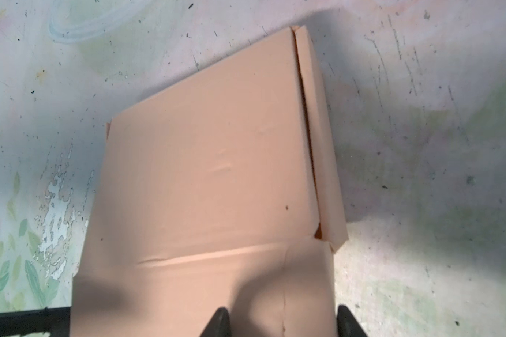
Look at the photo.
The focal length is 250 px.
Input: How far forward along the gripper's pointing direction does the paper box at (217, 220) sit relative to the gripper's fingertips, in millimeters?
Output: ~29 millimeters
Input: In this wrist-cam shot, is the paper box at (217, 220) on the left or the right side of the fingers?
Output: left
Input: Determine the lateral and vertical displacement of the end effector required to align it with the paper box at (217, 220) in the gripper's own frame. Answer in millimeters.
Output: left: 26 millimeters, up: 22 millimeters
